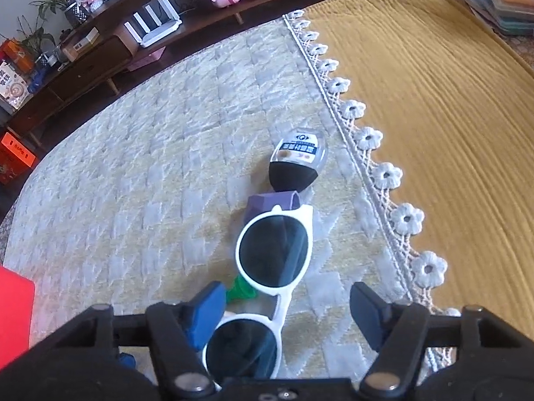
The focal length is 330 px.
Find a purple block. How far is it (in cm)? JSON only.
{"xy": [272, 203], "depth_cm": 20.7}
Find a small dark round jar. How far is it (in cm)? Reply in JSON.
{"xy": [298, 160], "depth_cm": 21.7}
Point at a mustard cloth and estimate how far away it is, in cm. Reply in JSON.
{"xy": [492, 160], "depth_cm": 18.5}
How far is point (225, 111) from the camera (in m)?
0.298
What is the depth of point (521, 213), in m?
0.162
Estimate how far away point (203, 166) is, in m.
0.272
